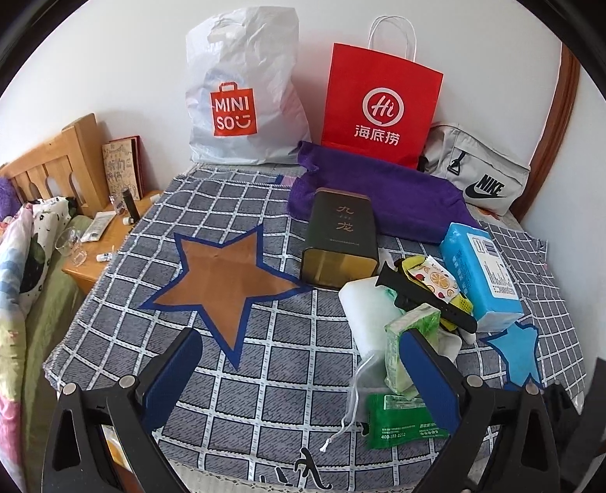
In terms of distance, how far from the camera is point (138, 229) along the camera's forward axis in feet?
0.98

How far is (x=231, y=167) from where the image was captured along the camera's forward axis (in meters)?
0.46

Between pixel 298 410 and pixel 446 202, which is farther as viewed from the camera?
pixel 446 202

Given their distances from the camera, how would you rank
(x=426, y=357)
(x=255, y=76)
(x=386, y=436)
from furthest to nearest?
1. (x=255, y=76)
2. (x=386, y=436)
3. (x=426, y=357)

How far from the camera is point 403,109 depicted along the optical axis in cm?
39.9

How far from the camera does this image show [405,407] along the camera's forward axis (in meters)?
0.17

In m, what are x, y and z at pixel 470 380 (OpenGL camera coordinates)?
(0.060, -0.046, -0.060)

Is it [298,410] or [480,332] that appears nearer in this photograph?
[298,410]

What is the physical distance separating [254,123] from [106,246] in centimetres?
51.1

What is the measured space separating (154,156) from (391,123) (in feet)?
2.23

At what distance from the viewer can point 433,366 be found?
74 millimetres

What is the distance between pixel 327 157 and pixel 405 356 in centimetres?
44.2

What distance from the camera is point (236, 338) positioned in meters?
0.22

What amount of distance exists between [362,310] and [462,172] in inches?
18.07

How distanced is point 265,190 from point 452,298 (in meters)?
0.33

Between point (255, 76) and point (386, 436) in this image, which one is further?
point (255, 76)

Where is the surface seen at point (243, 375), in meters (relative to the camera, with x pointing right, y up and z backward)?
(-0.055, -0.118, -0.194)

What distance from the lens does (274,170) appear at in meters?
0.46

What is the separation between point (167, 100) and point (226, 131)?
12.89 inches

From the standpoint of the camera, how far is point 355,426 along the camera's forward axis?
0.17m

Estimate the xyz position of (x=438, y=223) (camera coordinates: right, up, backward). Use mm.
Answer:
(252, 46, -395)

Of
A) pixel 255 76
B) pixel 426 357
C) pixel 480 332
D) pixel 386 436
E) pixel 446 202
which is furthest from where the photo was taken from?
pixel 446 202

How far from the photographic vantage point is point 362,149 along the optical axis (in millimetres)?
479
